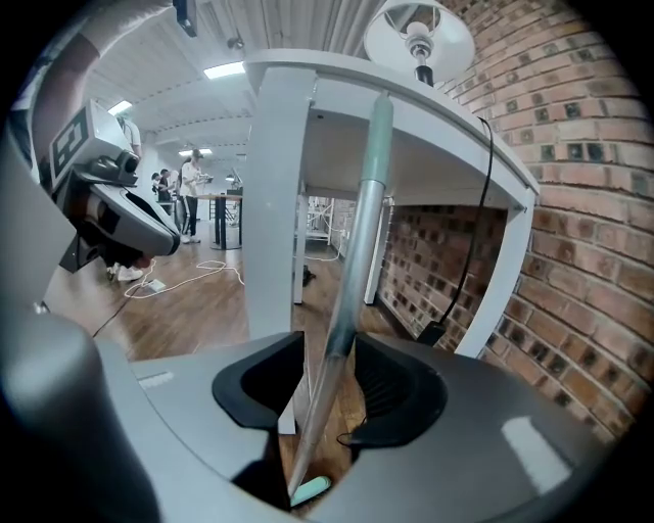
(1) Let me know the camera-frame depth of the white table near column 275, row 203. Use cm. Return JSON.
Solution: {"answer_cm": 12.9}
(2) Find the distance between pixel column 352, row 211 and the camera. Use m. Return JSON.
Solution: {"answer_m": 1.732}
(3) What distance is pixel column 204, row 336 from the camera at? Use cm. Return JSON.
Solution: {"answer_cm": 56.9}
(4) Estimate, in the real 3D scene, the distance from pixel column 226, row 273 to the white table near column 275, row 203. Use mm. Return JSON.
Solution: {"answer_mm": 1446}
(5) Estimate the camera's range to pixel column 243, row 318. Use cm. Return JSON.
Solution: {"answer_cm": 75.9}
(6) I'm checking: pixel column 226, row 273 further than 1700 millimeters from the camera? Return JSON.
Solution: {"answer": false}
